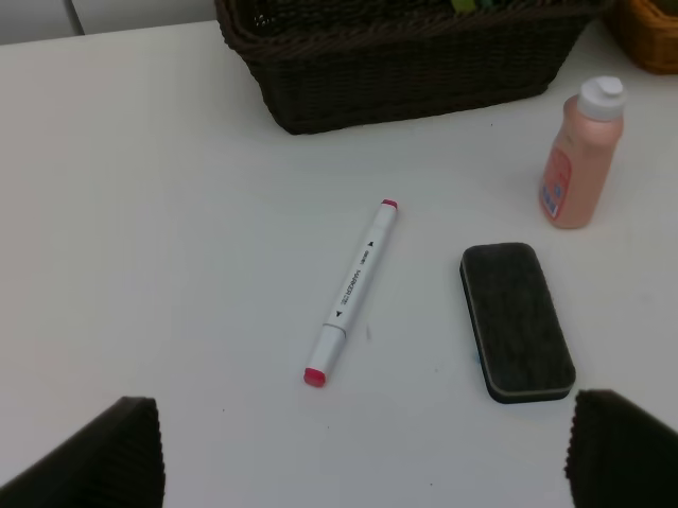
the spot at pixel 177,105 camera distance: 0.557 meters.
the spot at pixel 311,112 to the spot at pixel 212,103 dist: 0.102 meters.
farther item, the spot at pixel 490,439 vs the spot at pixel 90,137: The spot at pixel 90,137.
spatial distance the spot at pixel 90,137 to the spot at pixel 320,213: 0.210 meters.
the spot at pixel 212,103 camera distance: 0.558 meters.
camera range gap the spot at pixel 311,112 over the spot at pixel 318,316: 0.083 meters.
depth reading for the spot at pixel 320,213: 0.479 meters.
direct distance the spot at pixel 177,105–the spot at pixel 318,316: 0.249 meters.
